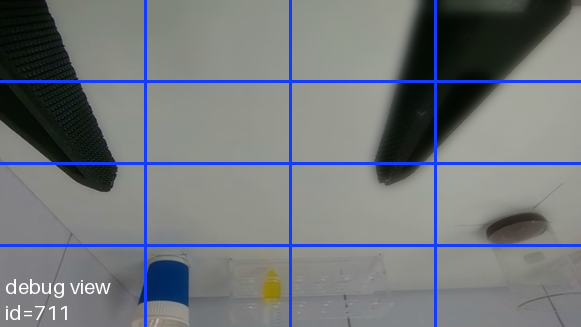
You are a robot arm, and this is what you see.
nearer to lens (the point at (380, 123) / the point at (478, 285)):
the point at (380, 123)
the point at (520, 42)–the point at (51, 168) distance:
382 mm
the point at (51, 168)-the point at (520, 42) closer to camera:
the point at (520, 42)
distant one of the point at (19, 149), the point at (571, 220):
the point at (571, 220)
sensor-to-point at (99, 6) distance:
207 mm
